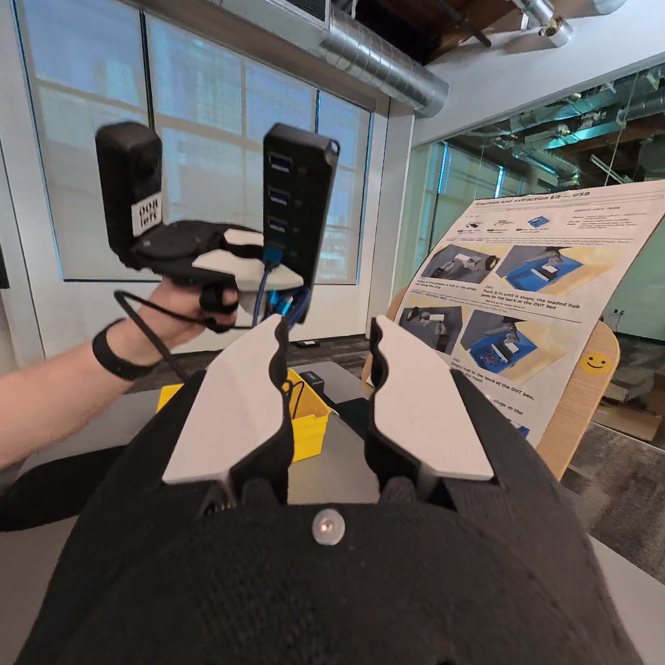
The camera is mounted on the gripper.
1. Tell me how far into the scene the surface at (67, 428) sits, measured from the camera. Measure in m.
0.29 m
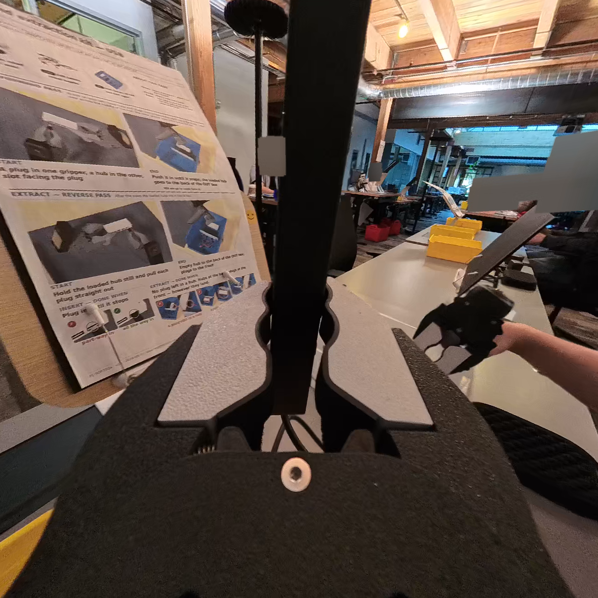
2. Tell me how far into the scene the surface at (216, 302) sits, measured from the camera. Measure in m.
0.39 m
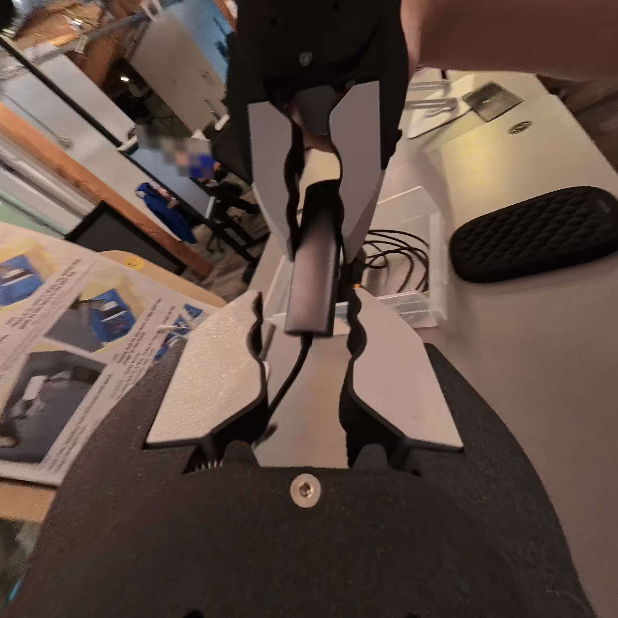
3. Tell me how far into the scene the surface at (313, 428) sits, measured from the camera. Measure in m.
0.40 m
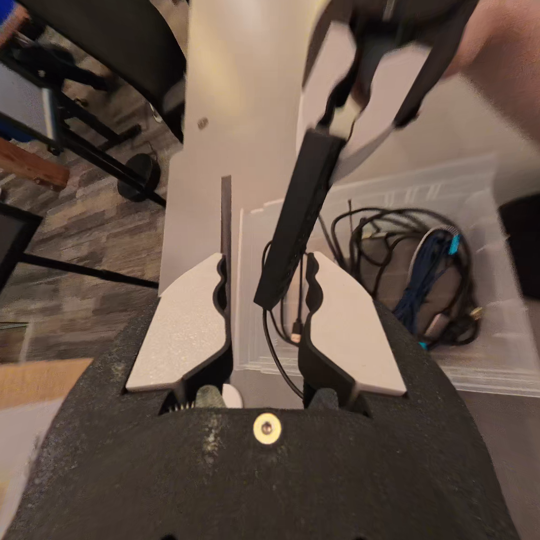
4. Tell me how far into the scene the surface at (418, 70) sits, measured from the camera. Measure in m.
0.15 m
